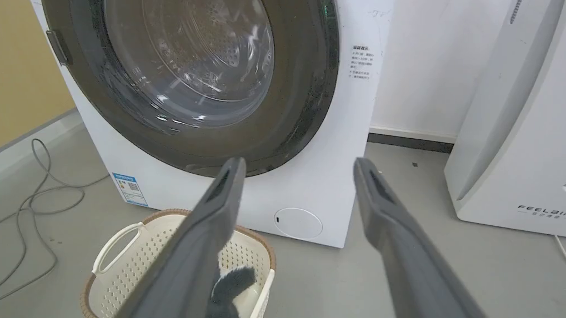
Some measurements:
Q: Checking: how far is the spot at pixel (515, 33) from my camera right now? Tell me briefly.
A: Around 52.5 cm.
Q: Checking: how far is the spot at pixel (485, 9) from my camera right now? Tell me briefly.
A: Around 69.6 cm.
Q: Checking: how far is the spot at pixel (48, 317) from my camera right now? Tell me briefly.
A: Around 57.1 cm.
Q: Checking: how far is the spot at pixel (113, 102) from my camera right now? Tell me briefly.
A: Around 51.8 cm.
